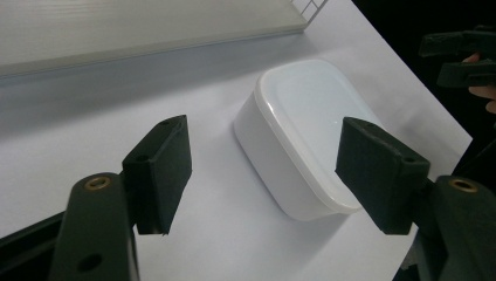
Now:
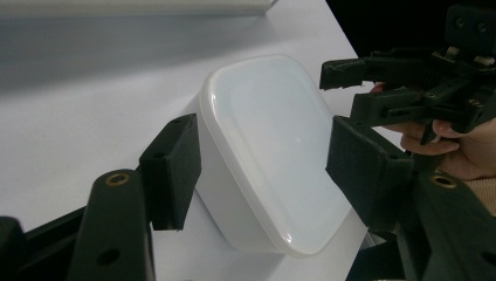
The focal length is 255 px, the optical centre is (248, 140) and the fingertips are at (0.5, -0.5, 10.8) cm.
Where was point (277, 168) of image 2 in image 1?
[320, 144]
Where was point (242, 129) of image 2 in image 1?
[289, 114]
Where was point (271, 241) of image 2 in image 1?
[325, 204]
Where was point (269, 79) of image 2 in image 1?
[308, 77]
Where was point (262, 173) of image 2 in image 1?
[308, 147]
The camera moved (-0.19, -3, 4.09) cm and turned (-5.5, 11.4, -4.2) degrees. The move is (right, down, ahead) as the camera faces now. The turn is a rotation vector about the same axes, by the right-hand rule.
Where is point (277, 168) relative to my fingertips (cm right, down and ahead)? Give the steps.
Same point in image 1: (320, 144)
Lens distortion: small
With the camera's turn undone = (320, 144) rotated by (5.5, -11.4, 4.2) degrees = (268, 123)
Disparity in y = 123 - 168 = -45 px
Pixels from centre = 123 - 140 = -17 px
Depth = (focal length × move down - pixels from centre × move ahead) / disparity = (255 × (-3) - (-17) × 4.09) / (-45) = (-765 - (-69.53)) / (-45) = -695.47 / (-45) = 15.5 cm
Right of the camera = (x - centre x) × depth / focal length = (277 - 248) × 15.5 / 255 = 1.8 cm
Down from the camera = (y - centre y) × depth / focal length = (168 - 140) × 15.5 / 255 = 1.7 cm
From the fingertips = (right, down, depth) - fingertips = (1.8, 1.7, 15.5) - (0.5, -0.5, 10.8) = (1.3, 2.2, 4.7) cm
Between the fingers? no
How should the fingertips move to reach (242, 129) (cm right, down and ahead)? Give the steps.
Same point in image 1: (289, 114)
Lens distortion: small
With the camera's turn undone = (289, 114) rotated by (5.5, -11.4, 4.2) degrees = (241, 91)
Disparity in y = 91 - 129 = -38 px
Pixels from centre = 91 - 140 = -49 px
Depth = (focal length × move down - pixels from centre × move ahead) / disparity = (255 × (-3) - (-49) × 4.09) / (-38) = (-765 - (-200.41)) / (-38) = -564.59 / (-38) = 14.9 cm
Right of the camera = (x - centre x) × depth / focal length = (242 - 248) × 14.9 / 255 = -0.4 cm
Down from the camera = (y - centre y) × depth / focal length = (129 - 140) × 14.9 / 255 = -0.6 cm
From the fingertips = (right, down, depth) - fingertips = (-0.4, -0.6, 14.9) - (0.5, -0.5, 10.8) = (-0.9, -0.1, 4.1) cm
Between the fingers? no
